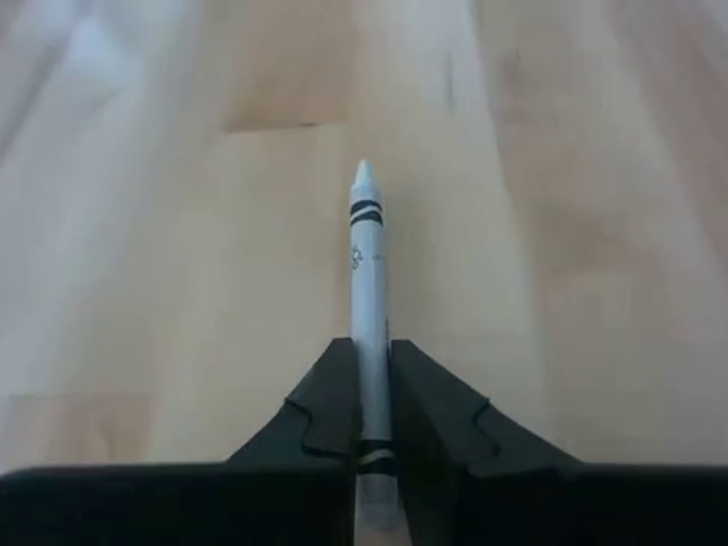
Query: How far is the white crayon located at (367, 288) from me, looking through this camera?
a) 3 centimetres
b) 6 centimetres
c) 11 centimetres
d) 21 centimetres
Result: c
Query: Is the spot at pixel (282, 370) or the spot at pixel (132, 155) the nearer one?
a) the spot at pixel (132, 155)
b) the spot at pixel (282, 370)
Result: b
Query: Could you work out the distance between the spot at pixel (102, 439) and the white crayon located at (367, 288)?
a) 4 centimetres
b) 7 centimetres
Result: b
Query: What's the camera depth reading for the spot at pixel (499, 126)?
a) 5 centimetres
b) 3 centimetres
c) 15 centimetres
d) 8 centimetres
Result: c
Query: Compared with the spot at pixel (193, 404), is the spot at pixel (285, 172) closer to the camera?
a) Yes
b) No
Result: b
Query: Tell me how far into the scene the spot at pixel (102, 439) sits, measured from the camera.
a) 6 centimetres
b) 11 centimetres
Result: b
